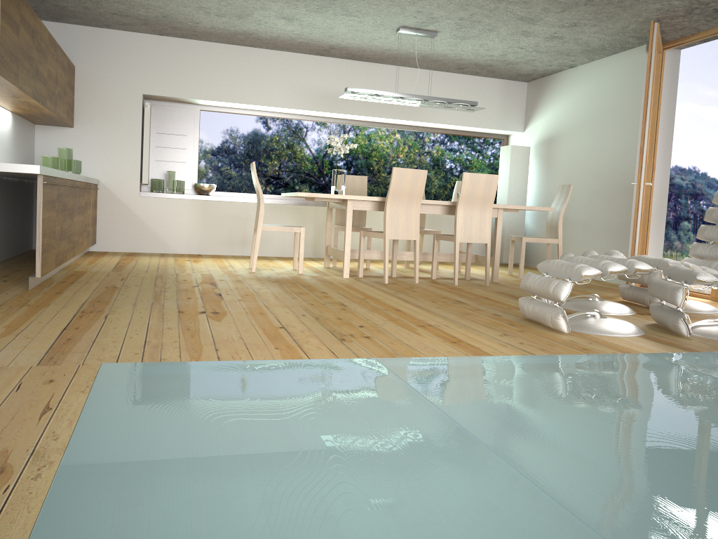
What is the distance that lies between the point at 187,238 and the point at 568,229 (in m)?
4.49

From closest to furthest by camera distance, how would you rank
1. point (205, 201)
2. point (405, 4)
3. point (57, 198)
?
point (57, 198)
point (405, 4)
point (205, 201)

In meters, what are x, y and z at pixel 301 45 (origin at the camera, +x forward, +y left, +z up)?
(7.05, 0.65, 2.33)

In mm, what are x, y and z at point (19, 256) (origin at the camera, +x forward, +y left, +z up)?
(5991, 3275, -55)

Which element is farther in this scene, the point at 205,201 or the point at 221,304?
the point at 205,201

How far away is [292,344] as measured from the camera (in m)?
2.88

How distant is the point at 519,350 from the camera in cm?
303

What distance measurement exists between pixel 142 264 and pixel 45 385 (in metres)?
3.99

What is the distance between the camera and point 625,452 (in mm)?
1767

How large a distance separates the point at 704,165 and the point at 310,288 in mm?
18244

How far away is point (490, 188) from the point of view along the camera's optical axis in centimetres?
563

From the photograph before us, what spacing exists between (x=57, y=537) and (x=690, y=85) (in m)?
21.5

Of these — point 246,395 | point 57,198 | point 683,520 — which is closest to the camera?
point 683,520

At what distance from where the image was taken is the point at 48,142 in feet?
22.1

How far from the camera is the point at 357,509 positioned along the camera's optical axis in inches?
53.0

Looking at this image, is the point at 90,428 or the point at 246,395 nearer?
the point at 90,428

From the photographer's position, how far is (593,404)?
221cm

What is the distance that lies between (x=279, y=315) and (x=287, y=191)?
178 inches

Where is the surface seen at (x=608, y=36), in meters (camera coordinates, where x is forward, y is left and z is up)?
(6.06, -2.43, 2.09)

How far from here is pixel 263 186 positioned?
7.87 meters

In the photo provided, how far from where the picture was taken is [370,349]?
288cm

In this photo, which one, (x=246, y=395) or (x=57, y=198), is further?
(x=57, y=198)

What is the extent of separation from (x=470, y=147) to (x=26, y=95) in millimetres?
5701
